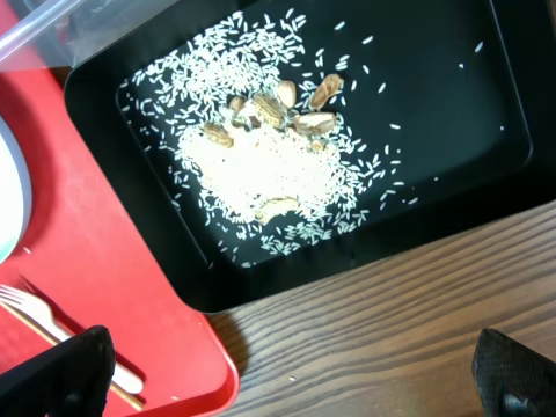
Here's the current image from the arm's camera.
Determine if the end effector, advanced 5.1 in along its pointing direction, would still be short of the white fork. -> yes
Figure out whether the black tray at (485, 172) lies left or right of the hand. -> right
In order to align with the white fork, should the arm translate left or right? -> left
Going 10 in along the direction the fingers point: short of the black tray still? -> no
